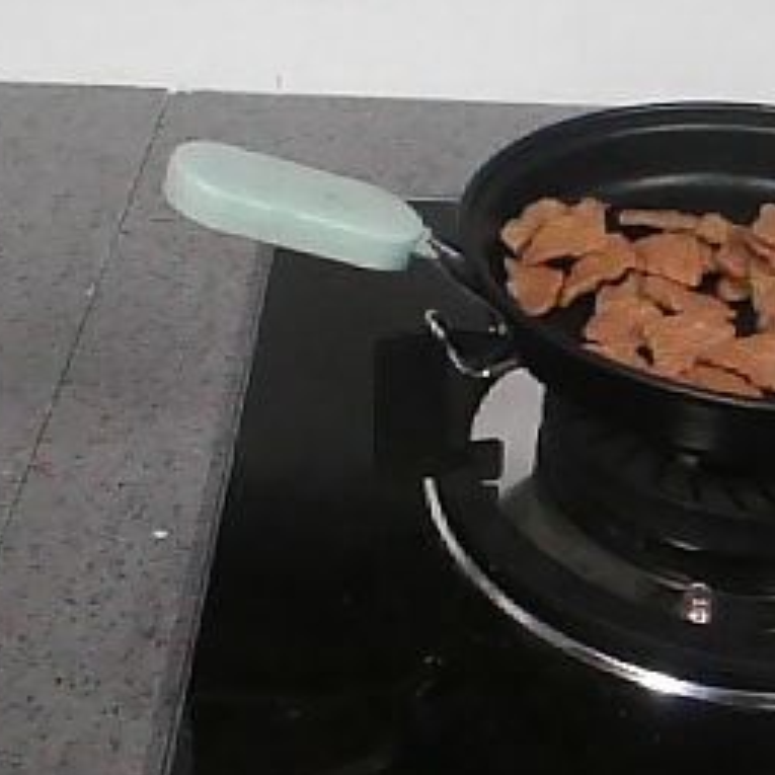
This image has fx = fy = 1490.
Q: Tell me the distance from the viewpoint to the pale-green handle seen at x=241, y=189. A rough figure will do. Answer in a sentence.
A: Seen from the camera, the pale-green handle seen at x=241, y=189 lies at a depth of 0.35 m.
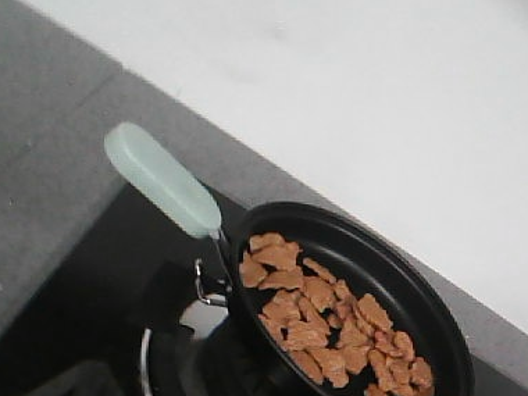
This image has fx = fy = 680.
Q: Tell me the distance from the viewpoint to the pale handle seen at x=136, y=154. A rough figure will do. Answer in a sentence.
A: Seen from the camera, the pale handle seen at x=136, y=154 lies at a depth of 0.29 m.
